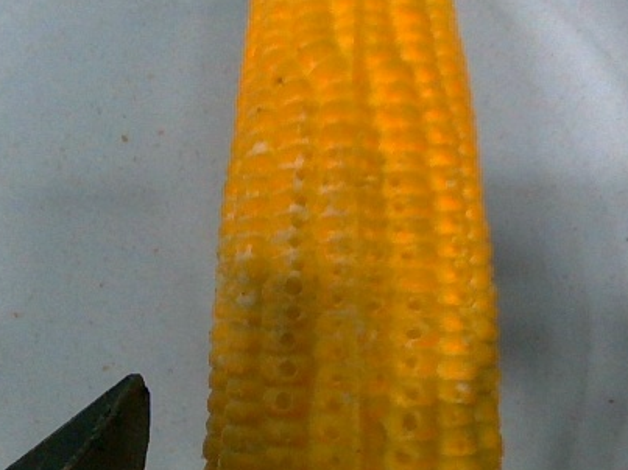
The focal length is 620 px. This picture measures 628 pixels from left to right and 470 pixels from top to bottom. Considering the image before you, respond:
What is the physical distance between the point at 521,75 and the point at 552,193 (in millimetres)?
28

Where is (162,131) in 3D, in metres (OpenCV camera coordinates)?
(-0.034, -0.023, 0.143)

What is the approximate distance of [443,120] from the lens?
4.05 inches

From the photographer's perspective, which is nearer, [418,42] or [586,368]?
[418,42]

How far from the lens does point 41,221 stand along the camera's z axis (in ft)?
0.456

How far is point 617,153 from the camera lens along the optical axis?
0.435 ft

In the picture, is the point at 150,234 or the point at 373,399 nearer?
the point at 373,399

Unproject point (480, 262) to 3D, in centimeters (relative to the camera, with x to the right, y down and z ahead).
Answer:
(2.7, 0.4, 9.8)

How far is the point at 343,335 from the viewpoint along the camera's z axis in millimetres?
90

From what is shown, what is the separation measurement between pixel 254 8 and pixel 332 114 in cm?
3.2

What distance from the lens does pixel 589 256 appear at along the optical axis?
13.4 centimetres

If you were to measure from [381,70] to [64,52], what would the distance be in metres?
0.082

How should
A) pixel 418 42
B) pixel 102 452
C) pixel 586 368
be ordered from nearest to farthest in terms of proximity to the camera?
pixel 102 452 → pixel 418 42 → pixel 586 368

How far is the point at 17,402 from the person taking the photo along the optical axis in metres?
0.132

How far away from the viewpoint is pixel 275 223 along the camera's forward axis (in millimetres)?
96

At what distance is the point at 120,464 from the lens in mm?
90

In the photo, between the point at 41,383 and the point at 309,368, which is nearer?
the point at 309,368

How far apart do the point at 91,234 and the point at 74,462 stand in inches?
2.72

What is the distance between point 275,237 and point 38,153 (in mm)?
74

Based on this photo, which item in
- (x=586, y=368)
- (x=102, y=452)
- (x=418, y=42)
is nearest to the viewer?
(x=102, y=452)

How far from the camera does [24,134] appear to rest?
142mm

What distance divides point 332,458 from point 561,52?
10.2 centimetres

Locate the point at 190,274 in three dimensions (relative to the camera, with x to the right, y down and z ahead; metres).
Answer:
(-0.027, 0.009, 0.137)
